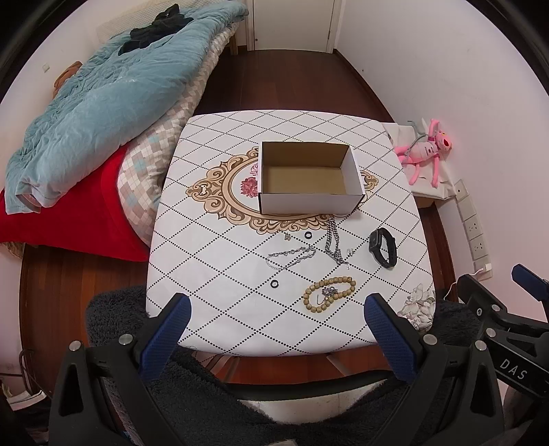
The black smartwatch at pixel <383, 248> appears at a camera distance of 14 inches.
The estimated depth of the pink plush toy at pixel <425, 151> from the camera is 28 inches.
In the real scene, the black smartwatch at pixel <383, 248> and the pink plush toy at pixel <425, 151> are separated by 28 inches, point to point.
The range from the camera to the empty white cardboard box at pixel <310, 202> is 14 inches.
